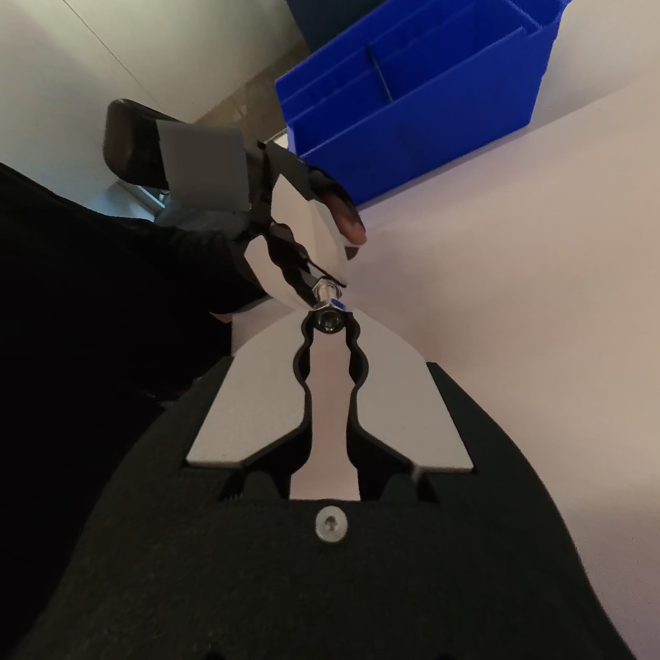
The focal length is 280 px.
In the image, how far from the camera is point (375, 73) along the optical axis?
39.4cm

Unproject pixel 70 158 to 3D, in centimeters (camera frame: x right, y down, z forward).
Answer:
(-103.7, -68.6, 110.8)

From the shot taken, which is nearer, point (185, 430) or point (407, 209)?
point (185, 430)

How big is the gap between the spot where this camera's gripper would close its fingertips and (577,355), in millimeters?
204

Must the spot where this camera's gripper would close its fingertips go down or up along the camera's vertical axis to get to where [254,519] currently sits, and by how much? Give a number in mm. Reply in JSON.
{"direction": "down", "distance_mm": 44}

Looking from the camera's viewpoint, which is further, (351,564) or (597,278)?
(597,278)

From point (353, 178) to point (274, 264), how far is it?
0.209 meters

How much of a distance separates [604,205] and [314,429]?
0.335 metres

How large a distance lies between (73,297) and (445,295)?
1.134 ft

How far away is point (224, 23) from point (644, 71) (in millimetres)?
1188

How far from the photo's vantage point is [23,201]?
0.251 m

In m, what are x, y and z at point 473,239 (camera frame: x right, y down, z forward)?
(0.147, -0.093, 0.285)

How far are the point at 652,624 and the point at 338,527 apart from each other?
0.785ft

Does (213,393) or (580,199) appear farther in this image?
(580,199)

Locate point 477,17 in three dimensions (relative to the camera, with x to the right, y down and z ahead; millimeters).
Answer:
(186, -395, 349)

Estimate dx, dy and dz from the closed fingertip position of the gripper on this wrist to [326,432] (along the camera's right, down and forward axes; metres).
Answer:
(-0.003, 0.113, 0.133)

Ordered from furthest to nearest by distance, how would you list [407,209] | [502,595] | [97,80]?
1. [97,80]
2. [407,209]
3. [502,595]

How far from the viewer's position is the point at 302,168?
0.177 metres

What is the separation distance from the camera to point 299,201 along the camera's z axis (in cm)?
17.3

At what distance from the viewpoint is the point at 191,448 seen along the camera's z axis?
2.54 inches

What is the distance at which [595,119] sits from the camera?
275 mm

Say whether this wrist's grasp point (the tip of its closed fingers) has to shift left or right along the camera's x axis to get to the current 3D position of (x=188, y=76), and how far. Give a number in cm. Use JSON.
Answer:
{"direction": "left", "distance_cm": 51.0}

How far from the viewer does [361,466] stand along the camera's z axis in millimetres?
75

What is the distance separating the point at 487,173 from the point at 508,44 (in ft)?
0.336

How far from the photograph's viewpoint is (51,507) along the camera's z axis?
0.190 meters

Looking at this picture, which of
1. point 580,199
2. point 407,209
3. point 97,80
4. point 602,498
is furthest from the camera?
point 97,80

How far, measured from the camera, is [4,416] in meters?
0.184
